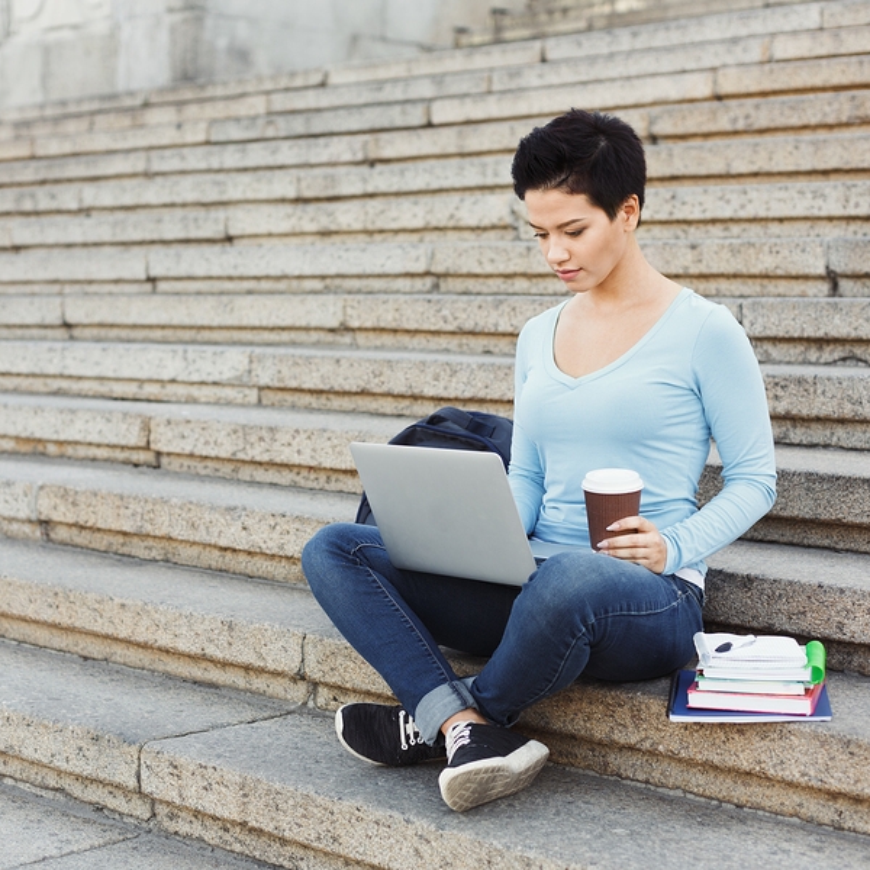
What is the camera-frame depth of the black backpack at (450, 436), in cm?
296.5
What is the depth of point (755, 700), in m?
2.33
